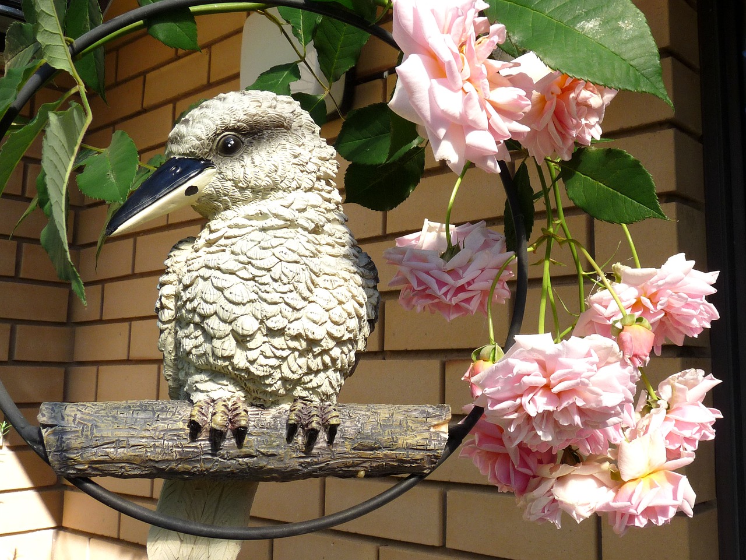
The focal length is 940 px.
So how far away from us is the cluster of pink roses at (x=594, y=413) in this picture?
(A) 0.272 m
(B) 0.468 m
Answer:
B
Depth to the green rose leaf at (x=57, y=189), please.
(A) 0.440 m
(B) 0.885 m
(C) 0.219 m
(D) 1.779 m
Answer:
A
Along the viewing direction, how far away is pixel (x=88, y=437)?
(A) 1.005 m
(B) 0.457 m
(C) 2.212 m
(D) 4.866 m
Answer:
B
Please tell me the depth of the pale pink rose bloom at (x=558, y=391) as seen from the camera.
(A) 0.296 m
(B) 0.465 m
Answer:
B
Say the depth of the wooden post under branch at (x=260, y=451).
(A) 0.298 m
(B) 0.485 m
Answer:
B
Depth estimate for pixel (x=106, y=174), please.
(A) 0.574 m
(B) 0.262 m
(C) 1.257 m
Answer:
A
Work out how far pixel (x=521, y=471) is from the camera's viewpoint.
(A) 0.526 m
(B) 0.759 m
Answer:
A
how far apart the wooden post under branch at (x=260, y=451) and pixel (x=521, y=471)
(A) 0.149 m
(B) 0.075 m
(C) 0.106 m
Answer:
A
